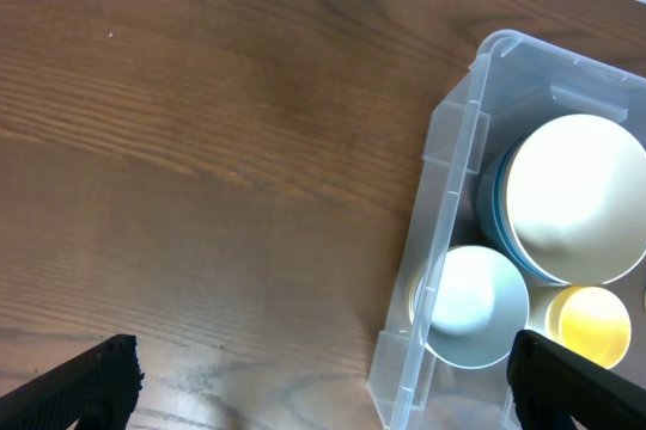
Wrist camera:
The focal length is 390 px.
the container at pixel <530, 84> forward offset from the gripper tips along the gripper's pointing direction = 0.339 m.
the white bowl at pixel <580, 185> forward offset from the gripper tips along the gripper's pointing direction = 0.320 m.
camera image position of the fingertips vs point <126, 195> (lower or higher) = Lower.
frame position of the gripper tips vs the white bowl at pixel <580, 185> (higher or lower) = Lower.
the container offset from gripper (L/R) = Right by 0.219 m.
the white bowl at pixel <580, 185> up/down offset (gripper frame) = Down by 0.082 m.
